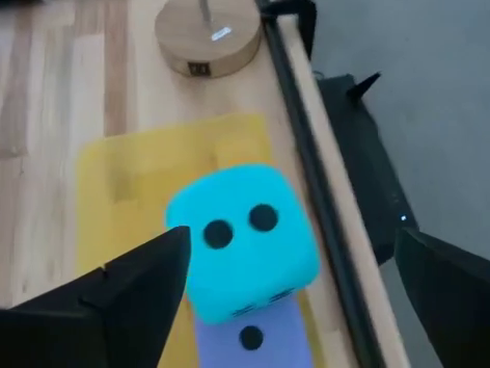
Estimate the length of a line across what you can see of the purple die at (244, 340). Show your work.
Real span ≈ 7.6 cm
Opposite edges: (198, 347), (304, 331)
Apparent span = sqrt((304 - 198)^2 + (347 - 331)^2) = 107 px
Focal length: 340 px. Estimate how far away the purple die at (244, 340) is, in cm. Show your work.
Distance from the camera = focal length * real span / apparent span = 340 * 7.6 / 107 = 24.1 cm
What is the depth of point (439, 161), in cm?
133.1
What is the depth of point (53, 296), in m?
0.061
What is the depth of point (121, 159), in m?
0.379
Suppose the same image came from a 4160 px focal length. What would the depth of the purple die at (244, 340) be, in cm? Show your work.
Distance from the camera = focal length * real span / apparent span = 4160 * 7.6 / 107 = 295.5 cm
